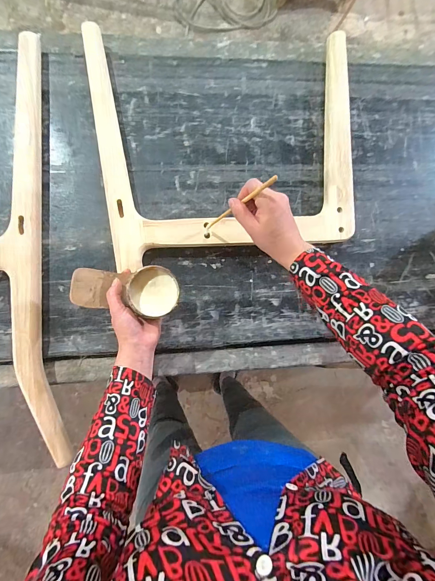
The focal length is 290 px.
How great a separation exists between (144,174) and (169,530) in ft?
1.799

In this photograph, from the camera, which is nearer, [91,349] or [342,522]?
[342,522]

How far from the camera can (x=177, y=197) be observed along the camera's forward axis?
0.567 m

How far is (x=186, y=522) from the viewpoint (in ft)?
0.783

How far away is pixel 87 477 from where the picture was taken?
12.60 inches

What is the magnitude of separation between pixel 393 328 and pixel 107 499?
37.1 centimetres

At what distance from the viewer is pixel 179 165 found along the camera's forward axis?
57.0 cm

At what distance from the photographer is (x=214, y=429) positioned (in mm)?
1236

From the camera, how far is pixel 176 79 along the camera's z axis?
573mm

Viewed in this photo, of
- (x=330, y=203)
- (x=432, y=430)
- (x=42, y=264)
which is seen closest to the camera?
(x=432, y=430)

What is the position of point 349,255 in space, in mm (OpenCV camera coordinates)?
(274, -73, 617)

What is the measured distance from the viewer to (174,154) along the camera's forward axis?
0.570 m

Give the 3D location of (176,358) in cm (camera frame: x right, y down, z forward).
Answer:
(-8.2, 13.3, 55.7)

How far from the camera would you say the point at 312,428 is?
1343mm

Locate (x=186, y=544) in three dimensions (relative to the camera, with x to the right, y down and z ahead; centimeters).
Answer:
(-2.4, 19.0, 21.2)

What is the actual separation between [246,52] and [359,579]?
79.1 centimetres

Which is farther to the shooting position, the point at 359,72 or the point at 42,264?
the point at 359,72

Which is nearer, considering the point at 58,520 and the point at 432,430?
the point at 432,430

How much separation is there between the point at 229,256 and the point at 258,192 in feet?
0.683

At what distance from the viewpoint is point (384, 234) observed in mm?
634

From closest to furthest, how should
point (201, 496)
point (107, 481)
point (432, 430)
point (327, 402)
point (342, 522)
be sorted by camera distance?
1. point (342, 522)
2. point (432, 430)
3. point (201, 496)
4. point (107, 481)
5. point (327, 402)

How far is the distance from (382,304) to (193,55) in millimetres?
613

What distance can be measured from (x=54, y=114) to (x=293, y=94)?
0.481 m
